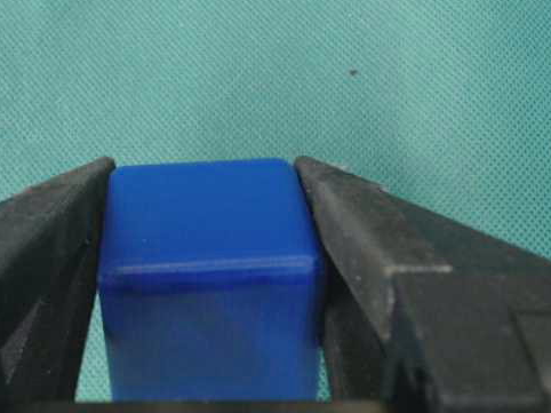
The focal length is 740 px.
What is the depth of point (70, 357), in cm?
12.9
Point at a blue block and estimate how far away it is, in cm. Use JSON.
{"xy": [209, 243], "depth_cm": 12.6}
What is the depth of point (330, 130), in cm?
20.0
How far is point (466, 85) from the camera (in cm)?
20.2
